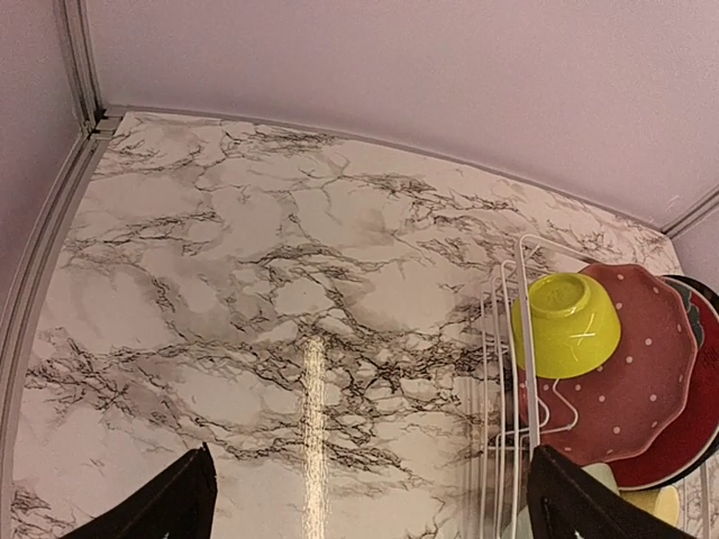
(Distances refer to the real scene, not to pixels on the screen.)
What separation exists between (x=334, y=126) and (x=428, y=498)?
0.473 meters

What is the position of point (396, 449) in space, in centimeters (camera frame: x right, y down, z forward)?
(2.7, 15.9, 32.4)

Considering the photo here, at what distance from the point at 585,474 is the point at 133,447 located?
324mm

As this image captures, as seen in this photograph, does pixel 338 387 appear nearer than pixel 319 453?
No

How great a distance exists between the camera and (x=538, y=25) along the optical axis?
360 millimetres

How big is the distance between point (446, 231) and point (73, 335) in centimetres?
43.3

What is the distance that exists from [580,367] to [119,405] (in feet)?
1.292

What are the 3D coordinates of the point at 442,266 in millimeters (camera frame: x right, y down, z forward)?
(88, -12, 439)

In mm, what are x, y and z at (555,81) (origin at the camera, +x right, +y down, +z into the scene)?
(260, -269, 431)

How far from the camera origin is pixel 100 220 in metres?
0.335

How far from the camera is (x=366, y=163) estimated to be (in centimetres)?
48.2

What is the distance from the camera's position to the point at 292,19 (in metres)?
0.361

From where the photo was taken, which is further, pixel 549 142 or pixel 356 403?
pixel 549 142

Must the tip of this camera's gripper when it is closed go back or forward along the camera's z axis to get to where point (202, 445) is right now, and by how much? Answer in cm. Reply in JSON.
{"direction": "forward", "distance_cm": 18.4}

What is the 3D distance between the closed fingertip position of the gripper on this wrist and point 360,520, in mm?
249

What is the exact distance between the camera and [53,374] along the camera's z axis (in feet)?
0.836

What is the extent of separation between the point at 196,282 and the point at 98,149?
0.814 ft

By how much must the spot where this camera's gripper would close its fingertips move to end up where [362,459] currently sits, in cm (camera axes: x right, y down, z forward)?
(-0.5, 11.0, 21.9)

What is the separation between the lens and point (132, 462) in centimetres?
25.0

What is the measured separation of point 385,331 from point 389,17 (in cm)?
35.2

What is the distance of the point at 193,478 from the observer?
8.1 centimetres

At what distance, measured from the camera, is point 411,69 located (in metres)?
0.428

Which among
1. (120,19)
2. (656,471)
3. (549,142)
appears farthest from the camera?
(549,142)

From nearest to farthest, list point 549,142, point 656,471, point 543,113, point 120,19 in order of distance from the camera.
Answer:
point 656,471
point 120,19
point 543,113
point 549,142

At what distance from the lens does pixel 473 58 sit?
1.351ft

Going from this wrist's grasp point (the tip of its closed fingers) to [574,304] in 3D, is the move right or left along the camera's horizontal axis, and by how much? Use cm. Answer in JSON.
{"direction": "right", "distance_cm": 17.1}

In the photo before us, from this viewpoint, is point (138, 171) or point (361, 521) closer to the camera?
point (361, 521)
